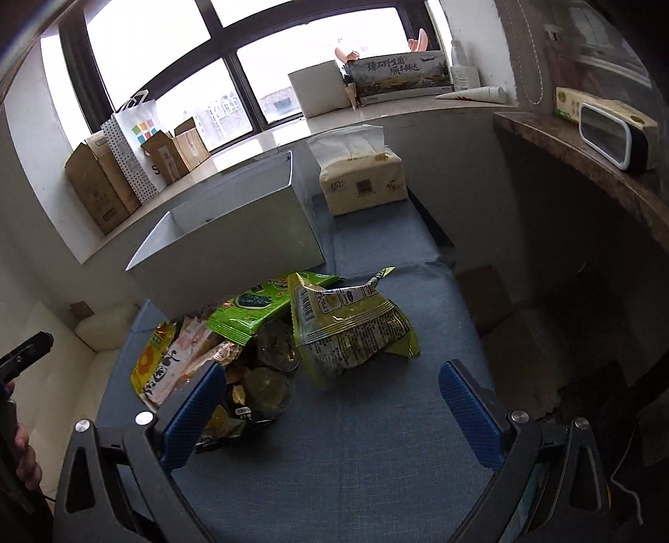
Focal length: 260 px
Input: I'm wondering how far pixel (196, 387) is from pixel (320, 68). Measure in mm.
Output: 885 mm
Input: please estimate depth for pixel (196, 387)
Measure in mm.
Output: 83 mm
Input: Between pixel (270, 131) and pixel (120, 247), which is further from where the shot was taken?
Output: pixel (270, 131)
